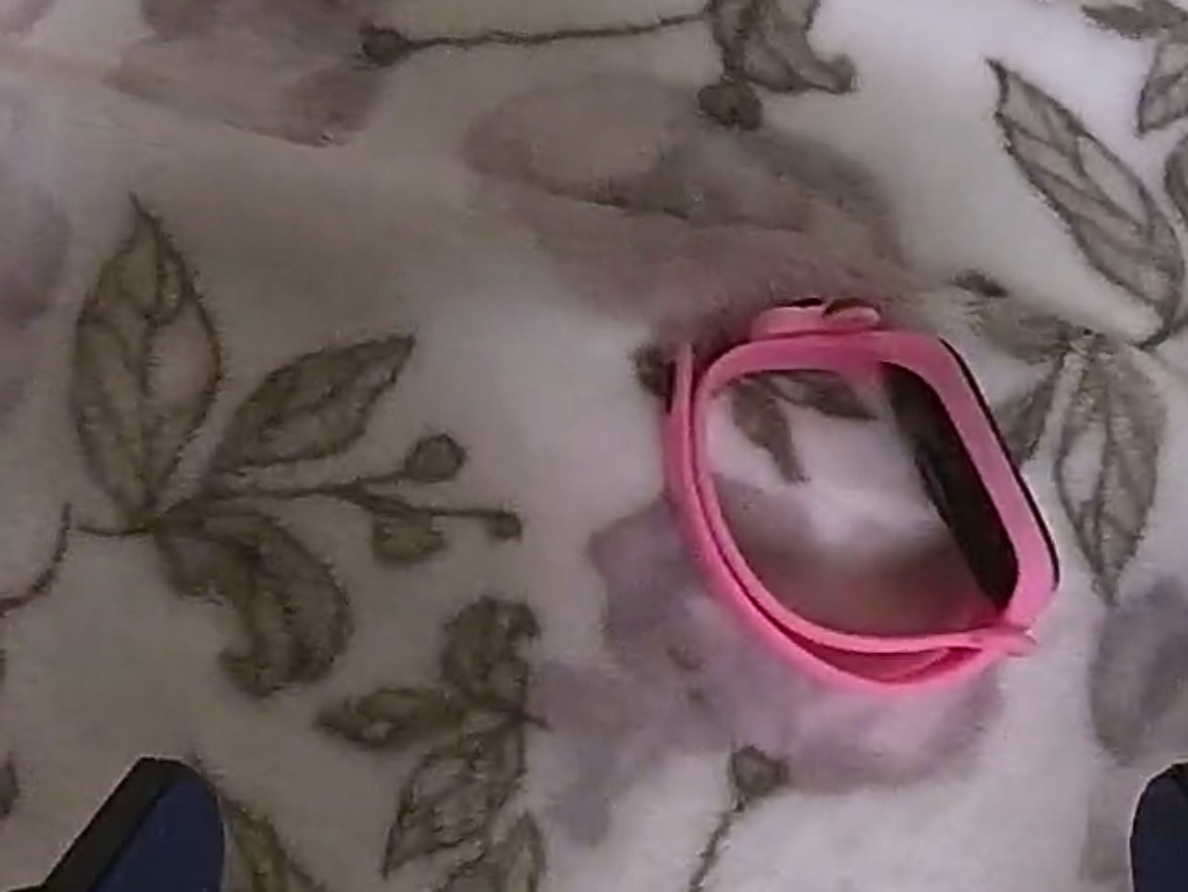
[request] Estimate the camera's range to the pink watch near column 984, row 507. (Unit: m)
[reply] 0.165 metres
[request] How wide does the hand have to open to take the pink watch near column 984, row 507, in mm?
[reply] 49 millimetres
